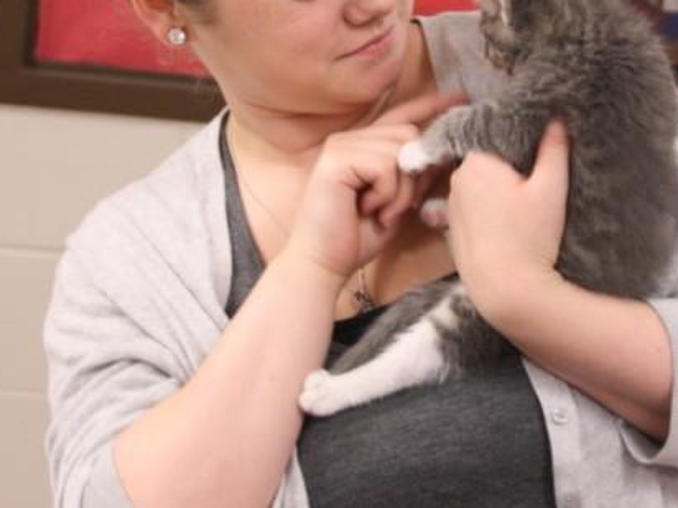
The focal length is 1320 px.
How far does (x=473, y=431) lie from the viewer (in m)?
1.21

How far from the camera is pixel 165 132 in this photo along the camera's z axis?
2.43 m

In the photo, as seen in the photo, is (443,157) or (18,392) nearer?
(443,157)

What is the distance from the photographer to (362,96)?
4.30 ft

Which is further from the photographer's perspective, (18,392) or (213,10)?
(18,392)

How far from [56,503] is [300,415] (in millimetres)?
246

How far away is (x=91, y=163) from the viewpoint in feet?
7.99

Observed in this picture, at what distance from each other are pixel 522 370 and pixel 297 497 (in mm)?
237

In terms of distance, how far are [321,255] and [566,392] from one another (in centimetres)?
26

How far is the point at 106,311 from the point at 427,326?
31 centimetres

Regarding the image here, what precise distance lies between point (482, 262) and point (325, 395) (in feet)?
0.61

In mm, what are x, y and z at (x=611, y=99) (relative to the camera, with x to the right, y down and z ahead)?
(272, -154, 1305)

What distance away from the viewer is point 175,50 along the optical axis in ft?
4.91

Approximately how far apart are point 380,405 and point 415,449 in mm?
56

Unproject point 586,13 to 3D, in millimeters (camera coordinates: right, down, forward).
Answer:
(263, -255, 1383)

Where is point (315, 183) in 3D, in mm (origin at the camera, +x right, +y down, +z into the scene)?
(-22, -66, 1239)

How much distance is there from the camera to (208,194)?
136 centimetres

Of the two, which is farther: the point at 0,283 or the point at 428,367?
the point at 0,283

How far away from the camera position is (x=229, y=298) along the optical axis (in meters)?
1.32

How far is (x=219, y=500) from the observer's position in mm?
1145

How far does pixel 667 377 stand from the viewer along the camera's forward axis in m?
1.16
